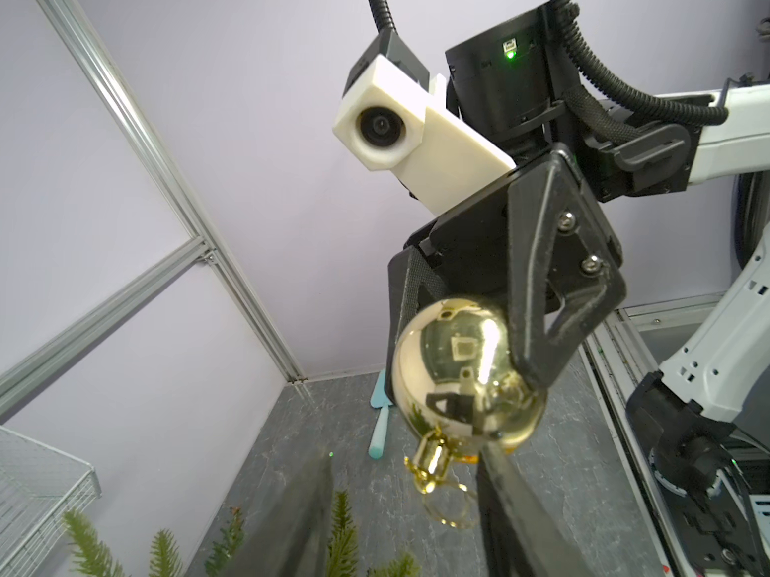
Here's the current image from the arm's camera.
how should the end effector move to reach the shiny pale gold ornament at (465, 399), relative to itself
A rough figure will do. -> 2 centimetres to the right, then 1 centimetre up, then 1 centimetre forward.
